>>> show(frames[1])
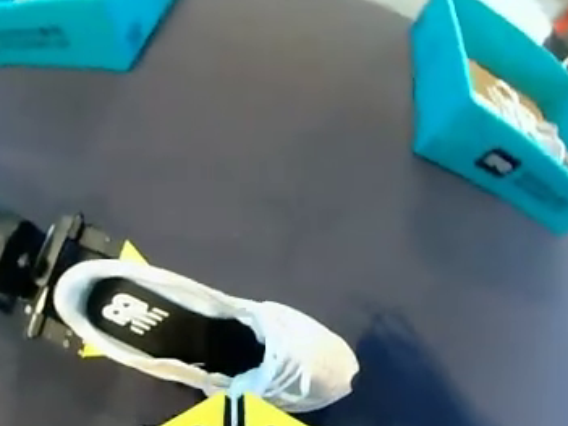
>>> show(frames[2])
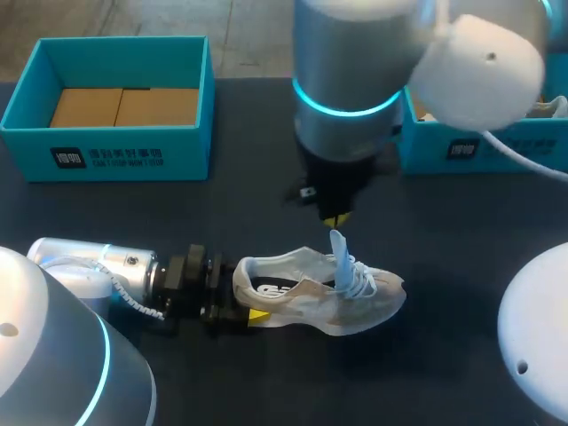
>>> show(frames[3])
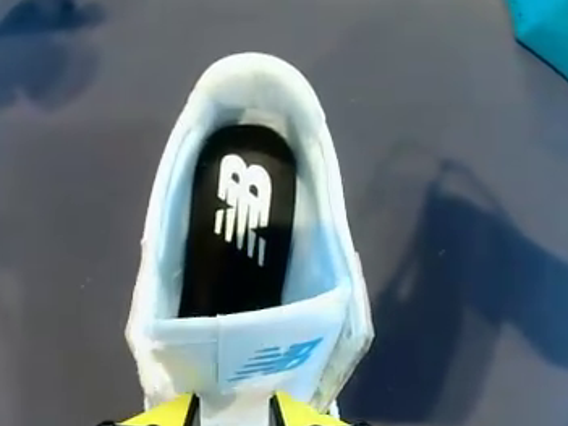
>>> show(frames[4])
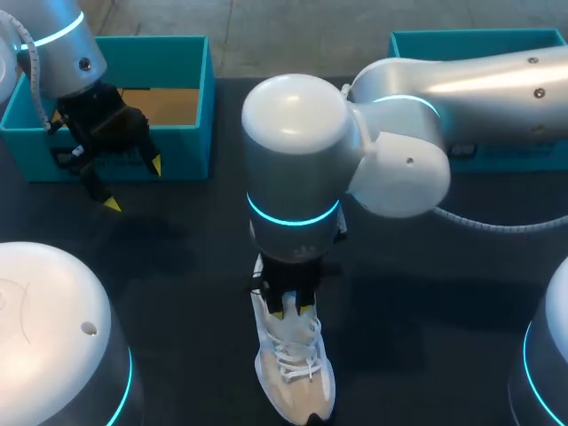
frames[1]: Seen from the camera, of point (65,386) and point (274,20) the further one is point (274,20).
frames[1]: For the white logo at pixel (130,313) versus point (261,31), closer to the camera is the white logo at pixel (130,313).
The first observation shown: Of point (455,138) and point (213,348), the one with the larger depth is point (455,138).
